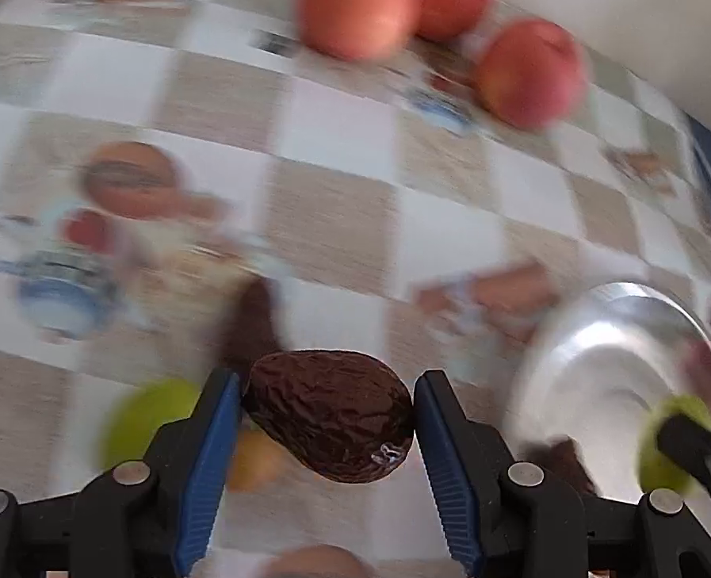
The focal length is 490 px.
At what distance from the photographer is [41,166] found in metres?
0.198

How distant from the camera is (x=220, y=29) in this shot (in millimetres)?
267

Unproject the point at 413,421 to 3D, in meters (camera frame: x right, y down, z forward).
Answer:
(0.015, 0.035, 0.124)

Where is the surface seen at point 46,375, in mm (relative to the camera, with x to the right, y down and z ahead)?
(-129, 39, 174)

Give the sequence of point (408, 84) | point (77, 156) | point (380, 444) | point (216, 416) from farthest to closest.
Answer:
point (408, 84), point (77, 156), point (380, 444), point (216, 416)

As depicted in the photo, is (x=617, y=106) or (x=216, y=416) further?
(x=617, y=106)

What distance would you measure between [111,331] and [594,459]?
0.268 meters

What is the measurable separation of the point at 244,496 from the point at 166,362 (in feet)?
0.216

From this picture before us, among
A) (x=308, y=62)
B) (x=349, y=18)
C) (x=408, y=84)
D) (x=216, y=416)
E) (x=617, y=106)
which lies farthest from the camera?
(x=617, y=106)

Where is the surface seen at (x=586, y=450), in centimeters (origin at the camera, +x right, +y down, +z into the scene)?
(13.6, 9.6, 25.3)

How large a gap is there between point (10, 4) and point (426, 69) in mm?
299

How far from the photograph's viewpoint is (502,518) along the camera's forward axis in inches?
2.94

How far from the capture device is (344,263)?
0.783 ft

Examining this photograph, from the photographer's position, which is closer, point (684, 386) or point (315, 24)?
point (315, 24)

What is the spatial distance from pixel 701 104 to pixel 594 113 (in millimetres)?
253

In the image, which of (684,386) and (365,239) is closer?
(365,239)

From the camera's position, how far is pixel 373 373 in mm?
125

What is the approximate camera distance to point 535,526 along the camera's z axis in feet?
0.221

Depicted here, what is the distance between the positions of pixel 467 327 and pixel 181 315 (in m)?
0.143

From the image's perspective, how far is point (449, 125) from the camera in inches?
11.74

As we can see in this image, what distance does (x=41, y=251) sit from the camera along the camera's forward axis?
0.617 feet

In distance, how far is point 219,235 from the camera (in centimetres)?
22.2
